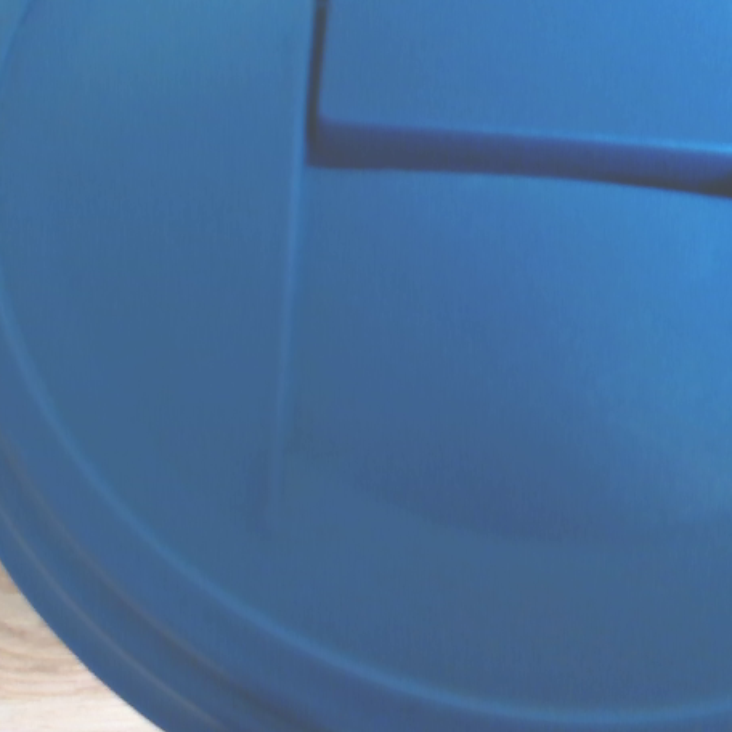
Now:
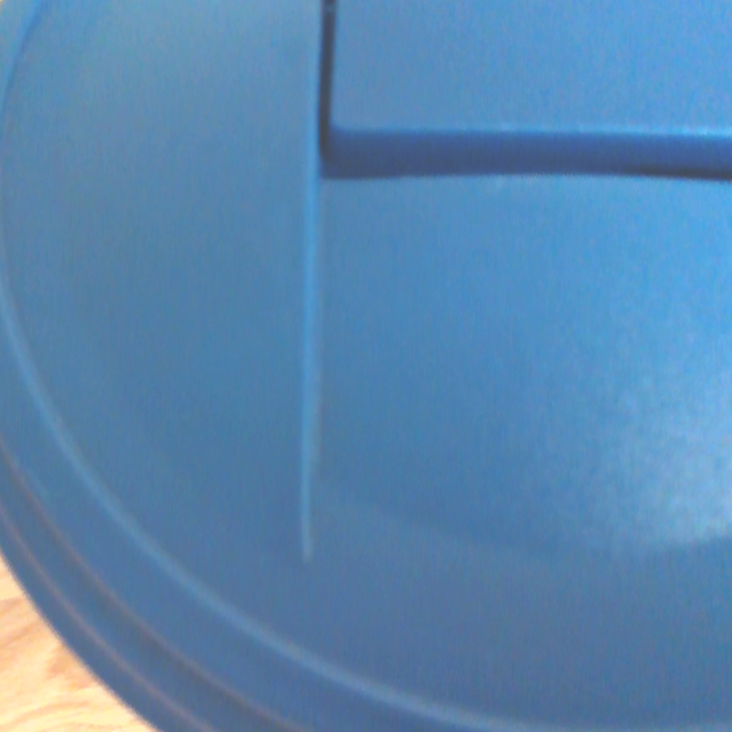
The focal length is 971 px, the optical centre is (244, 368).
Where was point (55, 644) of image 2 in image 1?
hidden
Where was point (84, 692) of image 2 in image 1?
hidden
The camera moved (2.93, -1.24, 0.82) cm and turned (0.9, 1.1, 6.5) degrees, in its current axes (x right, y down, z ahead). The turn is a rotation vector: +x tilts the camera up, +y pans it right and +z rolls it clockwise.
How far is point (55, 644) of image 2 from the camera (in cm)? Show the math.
Same point in image 1: hidden, so can't triangulate
Depth ~ 29.0 cm
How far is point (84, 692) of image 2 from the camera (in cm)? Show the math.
Same point in image 1: hidden, so can't triangulate
Depth ~ 28.6 cm
